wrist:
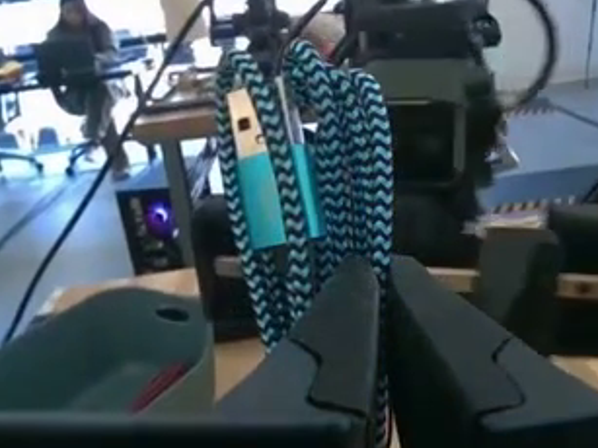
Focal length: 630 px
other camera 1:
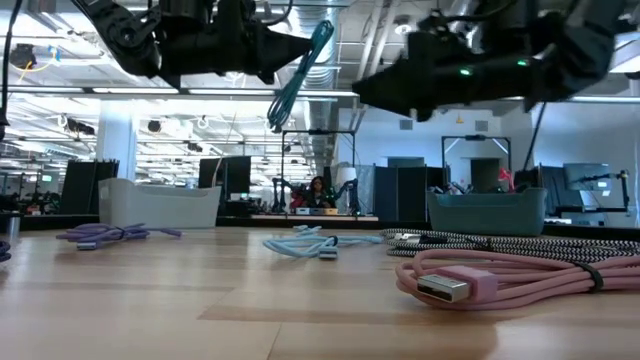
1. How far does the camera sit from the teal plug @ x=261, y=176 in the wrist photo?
12cm
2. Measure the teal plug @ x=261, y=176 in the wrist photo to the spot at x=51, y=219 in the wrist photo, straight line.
397cm
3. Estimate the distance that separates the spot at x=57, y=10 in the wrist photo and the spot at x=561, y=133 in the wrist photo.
330cm
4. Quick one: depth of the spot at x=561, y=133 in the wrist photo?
368cm
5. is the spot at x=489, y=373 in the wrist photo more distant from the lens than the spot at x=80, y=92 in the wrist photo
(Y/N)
N
